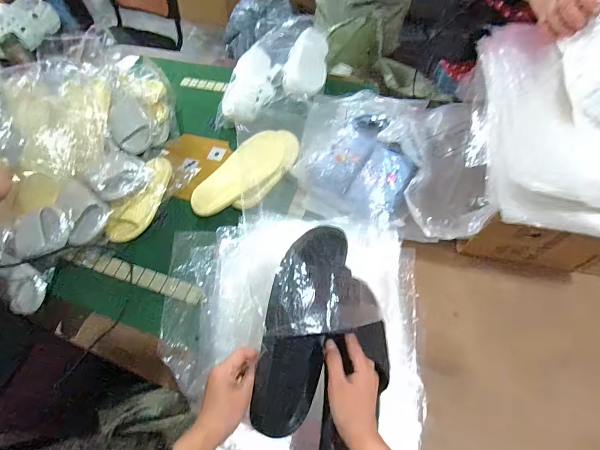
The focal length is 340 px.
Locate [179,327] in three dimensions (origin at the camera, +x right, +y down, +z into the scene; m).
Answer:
(-0.235, 0.198, 0.642)

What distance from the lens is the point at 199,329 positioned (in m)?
0.626

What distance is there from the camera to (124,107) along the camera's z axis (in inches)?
32.02

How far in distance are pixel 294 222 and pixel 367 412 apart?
38.6cm

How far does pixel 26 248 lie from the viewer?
648mm

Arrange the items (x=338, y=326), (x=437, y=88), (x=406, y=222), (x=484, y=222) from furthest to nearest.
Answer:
(x=437, y=88), (x=406, y=222), (x=484, y=222), (x=338, y=326)

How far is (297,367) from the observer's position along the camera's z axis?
1.544 feet

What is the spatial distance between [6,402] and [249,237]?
79.9cm

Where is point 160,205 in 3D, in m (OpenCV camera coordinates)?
(-0.333, -0.045, 0.780)

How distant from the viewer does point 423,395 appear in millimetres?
579

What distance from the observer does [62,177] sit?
2.151ft

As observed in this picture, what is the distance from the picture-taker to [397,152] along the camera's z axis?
0.758 m

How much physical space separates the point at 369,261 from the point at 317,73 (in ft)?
1.848

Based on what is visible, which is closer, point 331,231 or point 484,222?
point 331,231

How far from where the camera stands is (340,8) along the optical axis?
165.9cm

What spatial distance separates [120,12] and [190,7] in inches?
20.23

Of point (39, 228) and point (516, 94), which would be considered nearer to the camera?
point (516, 94)

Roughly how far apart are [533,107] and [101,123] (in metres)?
0.811

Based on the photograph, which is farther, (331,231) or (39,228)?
(39,228)

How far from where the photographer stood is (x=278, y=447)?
0.519 meters

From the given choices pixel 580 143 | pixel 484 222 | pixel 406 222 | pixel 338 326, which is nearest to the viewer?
pixel 338 326

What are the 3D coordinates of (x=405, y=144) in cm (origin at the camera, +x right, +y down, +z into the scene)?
(22.7, -17.5, 77.2)
